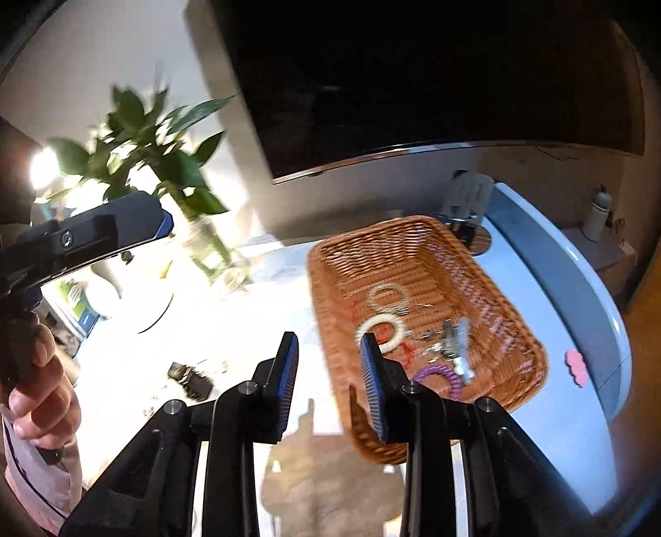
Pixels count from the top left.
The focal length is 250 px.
> Depth to the plant @ (165, 145), please.
roughly 27.3 centimetres
> farther from camera: the purple coil @ (437, 370) or the wicker basket @ (417, 264)?
the wicker basket
> Which is nearer to the camera, would you say: the dark TV @ (412, 83) or the glossy table @ (231, 331)?
the dark TV
> For point (353, 188) and point (268, 383), whose distance to the camera is larger?
point (353, 188)
> Is it more than 40 centimetres from the camera to point (418, 115)?
no
> Is point (439, 421) farther from the camera than point (326, 183), or is it the other way around?
point (326, 183)
> distance camera point (232, 74)
roughly 24.2 centimetres
